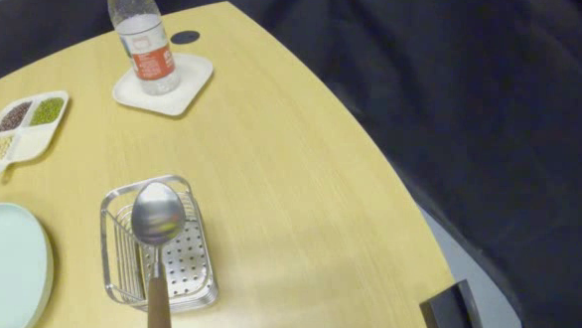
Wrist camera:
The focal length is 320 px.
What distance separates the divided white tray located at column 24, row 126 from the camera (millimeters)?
378
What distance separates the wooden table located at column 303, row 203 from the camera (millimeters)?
339
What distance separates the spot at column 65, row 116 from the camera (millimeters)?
414
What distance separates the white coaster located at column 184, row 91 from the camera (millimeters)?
438
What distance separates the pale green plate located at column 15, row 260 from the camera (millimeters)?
249
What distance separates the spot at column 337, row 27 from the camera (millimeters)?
885
